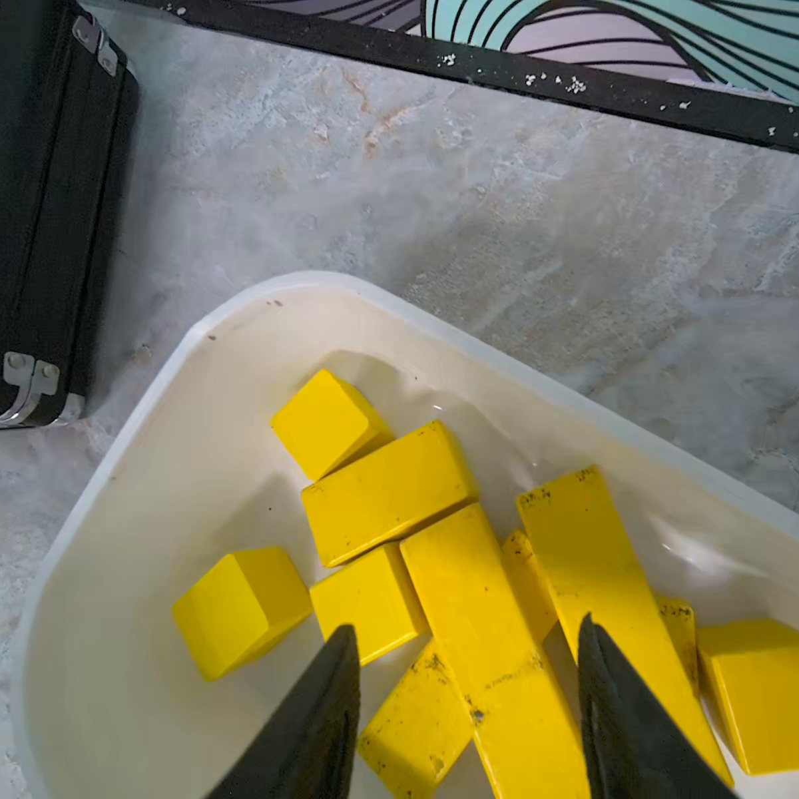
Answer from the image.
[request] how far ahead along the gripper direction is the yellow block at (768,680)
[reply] approximately 0.7 in
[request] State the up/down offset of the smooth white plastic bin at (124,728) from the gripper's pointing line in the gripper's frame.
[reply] down: 2.6 in
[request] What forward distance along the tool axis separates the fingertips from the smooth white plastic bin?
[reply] approximately 0.8 in
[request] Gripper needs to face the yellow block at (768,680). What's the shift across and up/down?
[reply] right: 3.4 in / down: 1.4 in
